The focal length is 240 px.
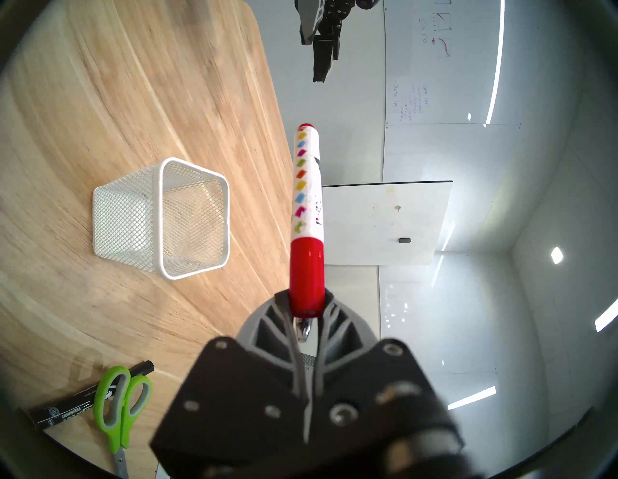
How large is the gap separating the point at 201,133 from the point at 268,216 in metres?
0.323

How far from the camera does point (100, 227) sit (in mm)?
193

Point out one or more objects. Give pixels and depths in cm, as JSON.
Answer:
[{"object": "marker", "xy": [305, 208], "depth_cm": 12.2}, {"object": "holder", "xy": [161, 217], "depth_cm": 16.4}]

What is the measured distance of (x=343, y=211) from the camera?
2.389 m

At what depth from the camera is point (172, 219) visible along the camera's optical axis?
12.22 inches

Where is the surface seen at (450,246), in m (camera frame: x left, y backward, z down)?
(-1.855, -2.887, 0.170)

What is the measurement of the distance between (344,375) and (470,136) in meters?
2.473

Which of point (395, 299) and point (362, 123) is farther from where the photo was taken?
point (395, 299)

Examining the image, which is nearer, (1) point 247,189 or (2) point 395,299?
(1) point 247,189

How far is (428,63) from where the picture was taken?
1541 mm

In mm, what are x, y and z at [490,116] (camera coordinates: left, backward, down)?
(-1546, -1706, -982)

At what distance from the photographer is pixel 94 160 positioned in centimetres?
19.9

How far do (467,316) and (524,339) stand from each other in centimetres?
68.1

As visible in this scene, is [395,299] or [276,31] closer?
[276,31]

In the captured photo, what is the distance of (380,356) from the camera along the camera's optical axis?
0.071 m

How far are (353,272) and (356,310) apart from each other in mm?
538

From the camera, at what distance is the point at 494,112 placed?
1669 millimetres

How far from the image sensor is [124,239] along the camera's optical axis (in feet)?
0.590
